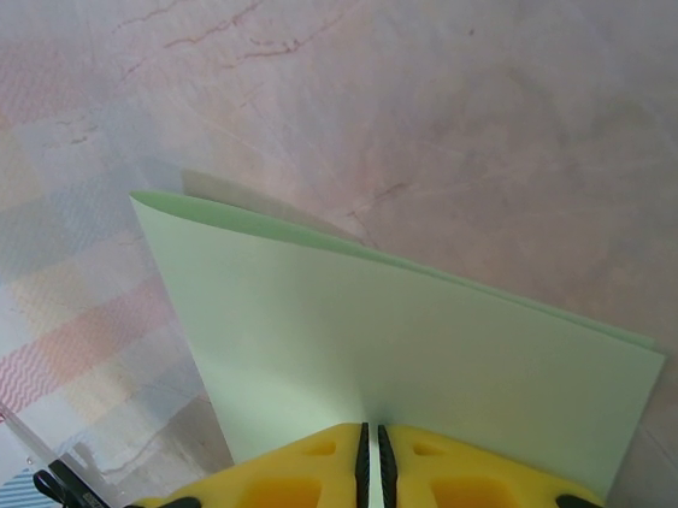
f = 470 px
- offset from gripper axis to the sheet at (x=387, y=328): right by 0.1cm, up by 3.1cm
